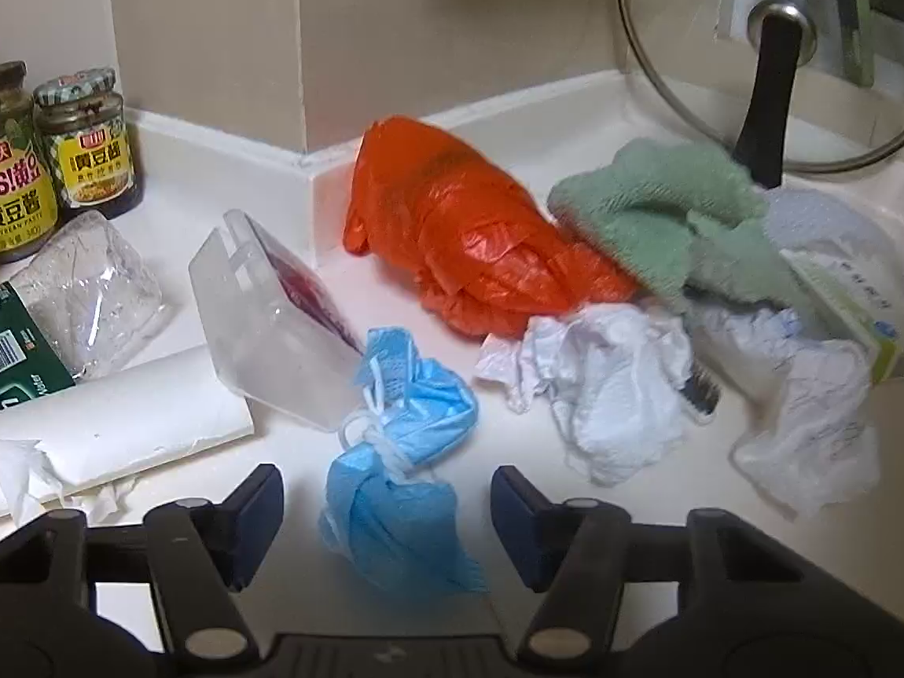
> Look at the paper roll near column 114, row 434: is the orange plastic bag near column 460, row 230 to its left or its right in the photo?
right
> Which way along the image's horizontal axis does the white plastic bag near column 806, row 426 need to go to meet the orange plastic bag near column 460, row 230? Reply with left or right.
left
> To end up at the white plastic bag near column 806, row 426, should the crumpled blue mask near column 397, row 458 be nudged left or right?
right
> Using the crumpled blue mask near column 397, row 458 as the anchor, say whether the crushed bottle near column 35, row 324 is right or left of it in the image.
left
> On the screen, which way vertically is the crushed bottle near column 35, row 324 from the paper roll near column 114, row 434? Up or down?
up
> Is the orange plastic bag near column 460, row 230 too wide relative to a 20 centimeters gripper opening?
no
> Using the paper roll near column 114, row 434 as the anchor, which vertical direction in the image is the orange plastic bag near column 460, row 230? Answer up or down.
up
> To get the orange plastic bag near column 460, row 230 to the crumpled blue mask near column 397, row 458, which way does it have to go in the frame: down or up?
down
